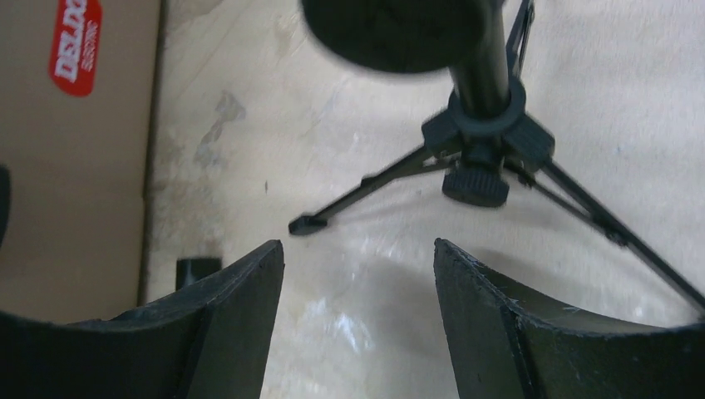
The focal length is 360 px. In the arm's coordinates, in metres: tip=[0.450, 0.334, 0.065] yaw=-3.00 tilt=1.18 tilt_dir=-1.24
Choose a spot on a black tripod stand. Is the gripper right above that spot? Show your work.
Black tripod stand: pixel (485, 140)
Going straight down, the gripper lands at: (389, 280)
Gap right in the image ≈ 0.058 m
Gap up in the image ≈ 0.032 m
Image right, in the arm's axes = (cos(yaw), sin(yaw)) = (cos(-3.00), sin(-3.00)) = (-0.990, -0.141)
Image up, in the arm's axes = (-sin(yaw), cos(yaw)) = (0.141, -0.990)
Move = gap right × image right + gap up × image up = 0.058 × (-0.990, -0.141) + 0.032 × (0.141, -0.990) = (-0.053, -0.040) m
Goal = tip + move = (0.450, 0.334) + (-0.053, -0.040) = (0.397, 0.294) m
Length of the move = √((-0.053)² + (-0.040)²) = 0.066 m
Lined up (within 0.02 m)? 0.066 ≥ 0.02, so no
